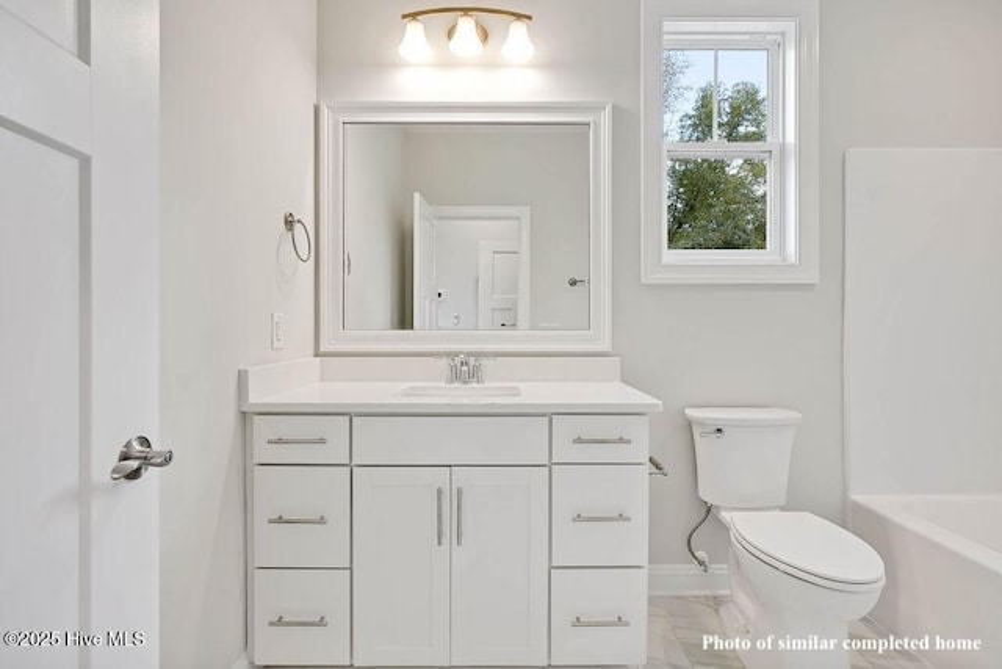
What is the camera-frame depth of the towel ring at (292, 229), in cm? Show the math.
Edges: (288, 212), (307, 263)
Physical size across the line of sight ≈ 18.8 cm
Size in pixels = √((307 − 288)² + (263 − 212)²) = 54 px
Focal length ≈ 590 px
Depth = focal length × physical size ÷ size in pixels = 590 × 18.8 ÷ 54 = 205.4 cm
